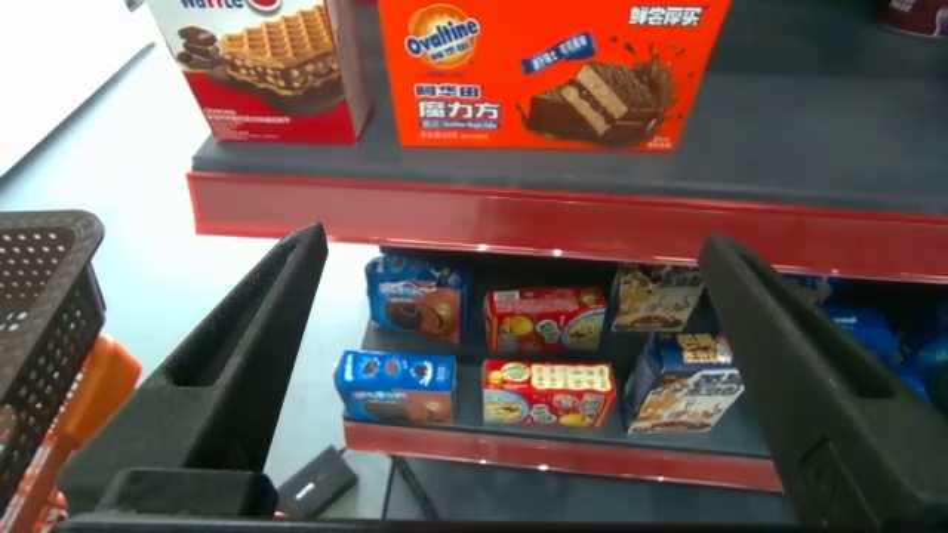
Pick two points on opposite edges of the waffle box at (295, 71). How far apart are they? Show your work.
Physical size ≈ 10.3 cm
Endpoints: (182, 71), (360, 71)
Size in the image = 360 − 182 = 178 px
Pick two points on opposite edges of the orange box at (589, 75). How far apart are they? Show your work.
Physical size ≈ 17.1 cm
Endpoints: (390, 75), (701, 75)
Size in the image = 701 − 390 = 311 px
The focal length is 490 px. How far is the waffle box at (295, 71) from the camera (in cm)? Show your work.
Distance = focal length × physical size / size in the image = 490 × 10.3 / 178 = 28.4 cm
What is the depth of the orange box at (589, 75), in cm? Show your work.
Distance = focal length × physical size / size in the image = 490 × 17.1 / 311 = 26.9 cm
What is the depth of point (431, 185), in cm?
29.2
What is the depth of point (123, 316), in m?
1.480
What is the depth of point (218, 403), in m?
0.077
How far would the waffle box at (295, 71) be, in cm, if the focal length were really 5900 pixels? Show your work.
Distance = focal length × physical size / size in the image = 5900 × 10.3 / 178 = 341.4 cm
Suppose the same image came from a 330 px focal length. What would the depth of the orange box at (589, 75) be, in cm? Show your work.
Distance = focal length × physical size / size in the image = 330 × 17.1 / 311 = 18.1 cm
